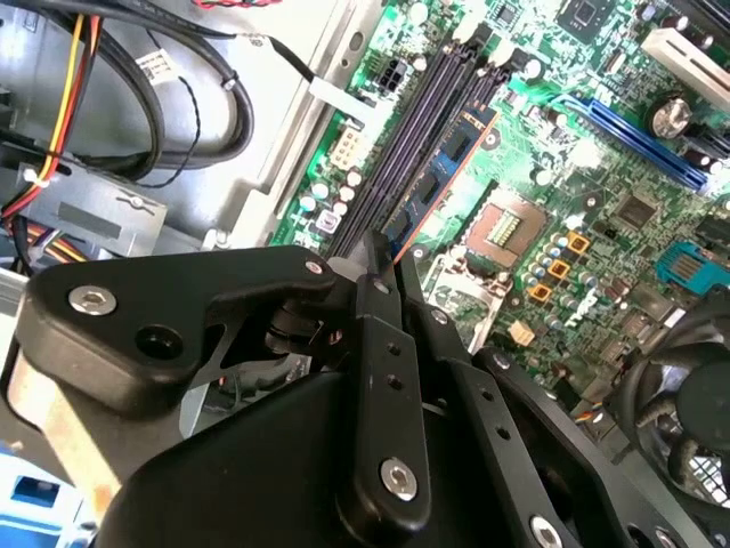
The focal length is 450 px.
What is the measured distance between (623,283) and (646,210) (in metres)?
0.049

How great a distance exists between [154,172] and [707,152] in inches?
12.11

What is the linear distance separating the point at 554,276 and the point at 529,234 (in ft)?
0.118

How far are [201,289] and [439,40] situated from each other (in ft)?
0.631

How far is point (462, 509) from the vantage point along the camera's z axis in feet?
0.228

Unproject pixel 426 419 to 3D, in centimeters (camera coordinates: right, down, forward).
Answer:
(1.2, 2.8, 8.7)

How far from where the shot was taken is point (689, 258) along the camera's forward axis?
269 mm

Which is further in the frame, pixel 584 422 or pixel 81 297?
pixel 584 422

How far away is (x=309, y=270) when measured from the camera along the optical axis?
11.0 centimetres

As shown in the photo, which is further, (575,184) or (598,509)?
(575,184)

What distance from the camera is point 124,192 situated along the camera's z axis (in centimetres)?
19.8

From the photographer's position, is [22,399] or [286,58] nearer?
[22,399]

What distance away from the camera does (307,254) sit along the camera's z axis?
0.117 metres

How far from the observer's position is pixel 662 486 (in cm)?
24.3

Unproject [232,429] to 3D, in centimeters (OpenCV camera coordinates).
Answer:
(-1.9, 2.3, 6.6)

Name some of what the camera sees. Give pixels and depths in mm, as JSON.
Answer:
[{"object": "ram", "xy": [439, 184], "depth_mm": 145}]

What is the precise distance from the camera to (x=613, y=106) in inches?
9.47

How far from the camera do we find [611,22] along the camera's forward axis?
0.730ft
